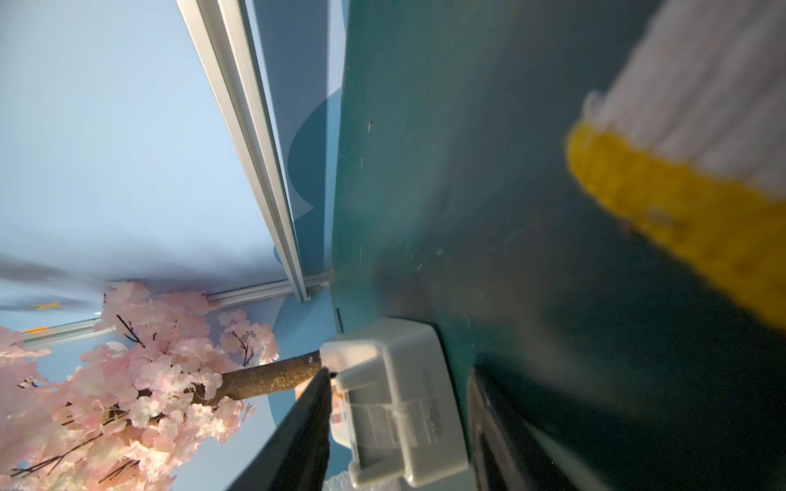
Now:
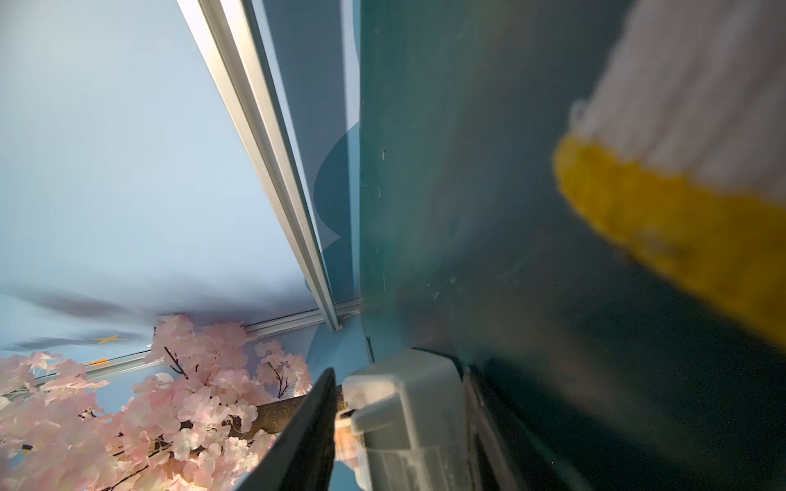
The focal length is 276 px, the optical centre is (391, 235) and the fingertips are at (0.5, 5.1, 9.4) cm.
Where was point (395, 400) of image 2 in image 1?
[378, 361]
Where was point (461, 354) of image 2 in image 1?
[441, 320]
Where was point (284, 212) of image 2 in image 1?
[257, 178]
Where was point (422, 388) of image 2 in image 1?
[404, 351]
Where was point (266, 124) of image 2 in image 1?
[245, 83]
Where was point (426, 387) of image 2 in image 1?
[408, 349]
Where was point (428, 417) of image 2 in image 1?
[409, 375]
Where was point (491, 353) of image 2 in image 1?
[474, 320]
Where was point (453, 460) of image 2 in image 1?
[433, 411]
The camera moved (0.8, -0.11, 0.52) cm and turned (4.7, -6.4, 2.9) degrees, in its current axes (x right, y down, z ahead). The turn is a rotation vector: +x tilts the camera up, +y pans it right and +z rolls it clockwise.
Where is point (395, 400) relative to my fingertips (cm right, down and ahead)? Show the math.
In image 1: (378, 361)
Lens distortion: small
With the camera's turn undone = (378, 361) rotated by (-4.7, 6.4, -2.9) degrees = (416, 390)
Disparity in x = 416 - 395 = 21 px
Pixels from centre = 416 - 391 = 25 px
Depth = (focal length * move right - pixels from centre * move ahead) / disparity = (276 * 0.8 - 25 * 0.52) / 21 = (220.8 - 13) / 21 = 207.8 / 21 = 9.9 cm
Right of the camera ~ 0.1 cm
Down from the camera ~ 5.5 cm
From the fingertips = (right, down, depth) - fingertips = (0.1, 5.5, 9.9) - (0.5, 5.1, 9.4) = (-0.4, 0.4, 0.5) cm
If I closed now, would that point be between the fingertips? yes
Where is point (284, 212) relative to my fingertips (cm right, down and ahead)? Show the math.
In image 1: (257, 178)
Lens distortion: small
With the camera's turn undone = (257, 178) rotated by (-4.7, 6.4, -2.9) degrees = (293, 209)
Disparity in x = 293 - 284 = 9 px, too small to triangulate
Depth ~ 30.3 cm
Right of the camera = (x - centre x) * depth / focal length = (284 - 391) * 30.3 / 276 = -11.7 cm
Down from the camera = (y - centre y) * depth / focal length = (212 - 235) * 30.3 / 276 = -2.5 cm
From the fingertips = (right, down, depth) - fingertips = (-11.7, -2.5, 30.3) - (0.5, 5.1, 9.4) = (-12.2, -7.6, 20.9) cm
If I closed now, would that point be between the fingertips? no
